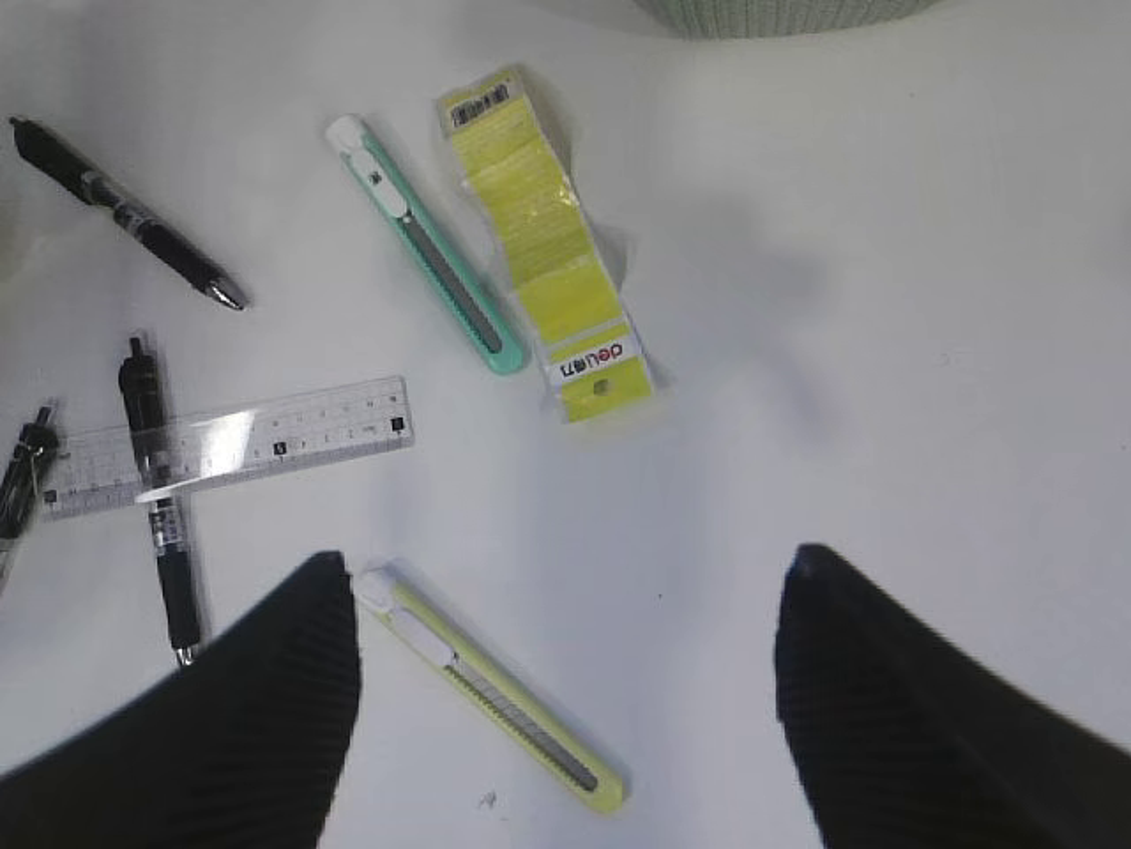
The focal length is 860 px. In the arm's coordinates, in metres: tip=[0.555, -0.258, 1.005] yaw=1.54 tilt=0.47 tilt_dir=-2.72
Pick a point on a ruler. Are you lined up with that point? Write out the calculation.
Ruler: pixel (331, 425)
Where the gripper would land: (672, 454)
Gap right in the image ≈ -0.141 m
Gap up in the image ≈ 0.011 m
Image right, in the arm's axes = (cos(yaw), sin(yaw)) = (cos(1.54), sin(1.54)) = (0.031, 1.000)
Image up, in the arm's axes = (-sin(yaw), cos(yaw)) = (-1.000, 0.031)
Move = gap right × image right + gap up × image up = -0.141 × (0.031, 1.000) + 0.011 × (-1.000, 0.031) = (-0.015, -0.141) m
Target = tip + move = (0.555, -0.258) + (-0.015, -0.141) = (0.540, -0.399) m
Length of the move = √((-0.015)² + (-0.141)²) = 0.142 m
Lined up (within 0.02 m)? 0.142 ≥ 0.02, so no
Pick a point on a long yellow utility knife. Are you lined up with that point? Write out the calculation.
Long yellow utility knife: pixel (382, 591)
Where the gripper would land: (672, 454)
Gap right in the image ≈ -0.112 m
Gap up in the image ≈ -0.053 m
Image right, in the arm's axes = (cos(yaw), sin(yaw)) = (cos(1.54), sin(1.54)) = (0.031, 1.000)
Image up, in the arm's axes = (-sin(yaw), cos(yaw)) = (-1.000, 0.031)
Move = gap right × image right + gap up × image up = -0.112 × (0.031, 1.000) + (-0.053) × (-1.000, 0.031) = (0.050, -0.114) m
Target = tip + move = (0.555, -0.258) + (0.050, -0.114) = (0.605, -0.372) m
Length of the move = √(0.050² + (-0.114)²) = 0.124 m
Lined up (within 0.02 m)? 0.124 ≥ 0.02, so no
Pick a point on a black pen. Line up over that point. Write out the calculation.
Black pen: pixel (37, 142)
Where the gripper would land: (672, 454)
Gap right in the image ≈ -0.281 m
Gap up in the image ≈ 0.136 m
Image right, in the arm's axes = (cos(yaw), sin(yaw)) = (cos(1.54), sin(1.54)) = (0.031, 1.000)
Image up, in the arm's axes = (-sin(yaw), cos(yaw)) = (-1.000, 0.031)
Move = gap right × image right + gap up × image up = -0.281 × (0.031, 1.000) + 0.136 × (-1.000, 0.031) = (-0.145, -0.277) m
Target = tip + move = (0.555, -0.258) + (-0.145, -0.277) = (0.410, -0.535) m
Length of the move = √((-0.145)² + (-0.277)²) = 0.313 m
Lined up before the move (within 0.02 m)? 0.313 ≥ 0.02, so no
